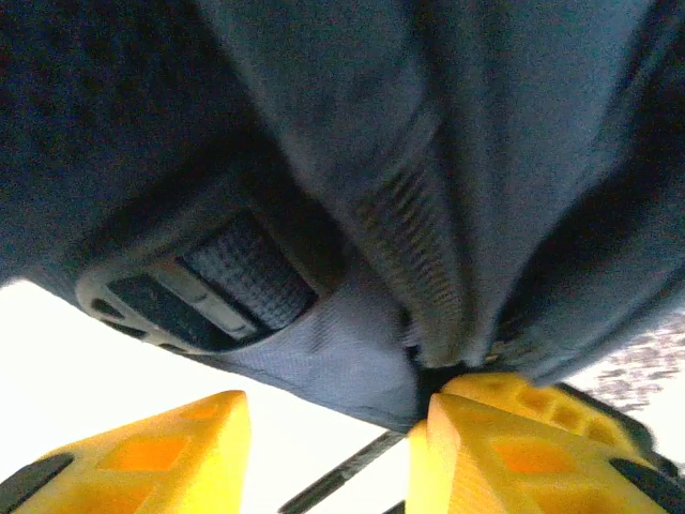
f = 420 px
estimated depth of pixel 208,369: 6 in
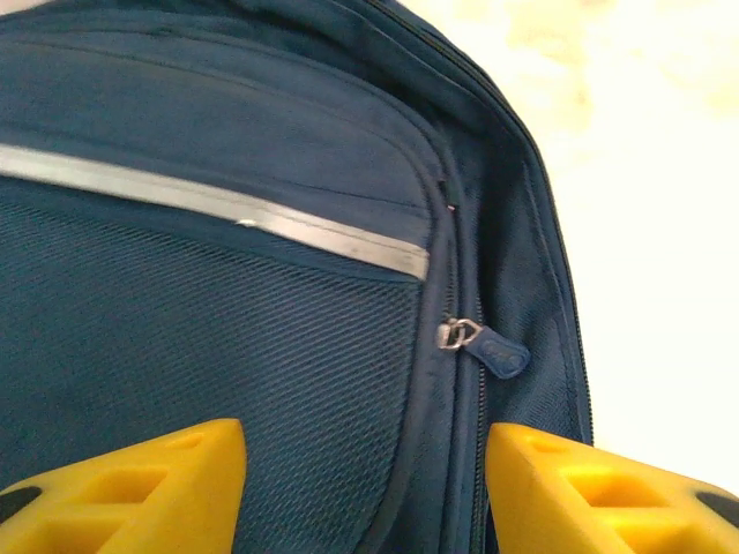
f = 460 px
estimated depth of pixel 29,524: 2 in
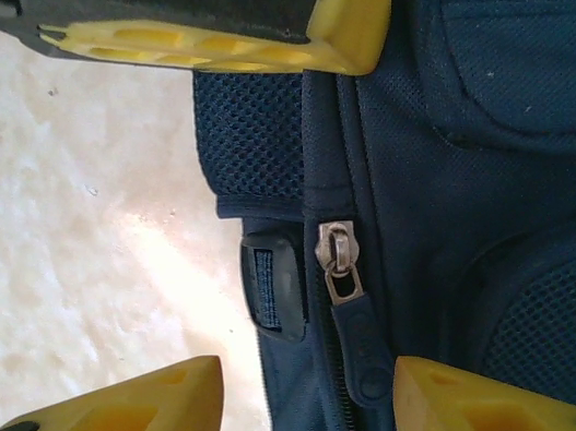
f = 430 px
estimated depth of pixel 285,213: 5 in
